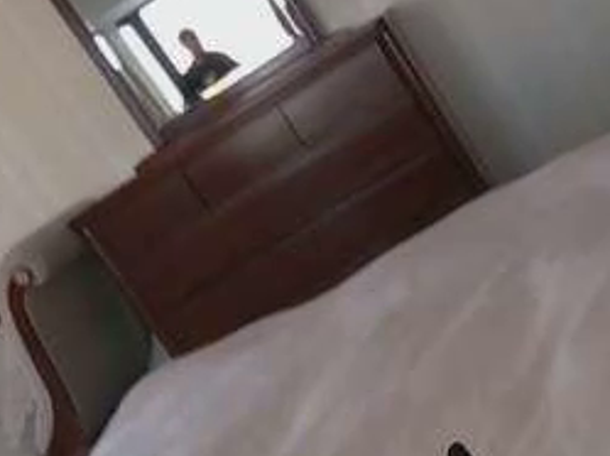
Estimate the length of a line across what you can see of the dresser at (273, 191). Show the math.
True size: about 110.5 cm
Edges: (121, 283), (432, 97)
Apparent size = sqrt((432 - 121)^2 + (283 - 97)^2) = 362 px
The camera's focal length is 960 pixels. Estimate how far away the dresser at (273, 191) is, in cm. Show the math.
Depth = focal length * true size / apparent size = 960 * 110.5 / 362 = 293.0 cm
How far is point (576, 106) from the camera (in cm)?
322.9
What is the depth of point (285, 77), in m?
2.774
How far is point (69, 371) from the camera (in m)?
2.867
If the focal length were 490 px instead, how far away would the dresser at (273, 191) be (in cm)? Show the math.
Depth = focal length * true size / apparent size = 490 * 110.5 / 362 = 149.6 cm
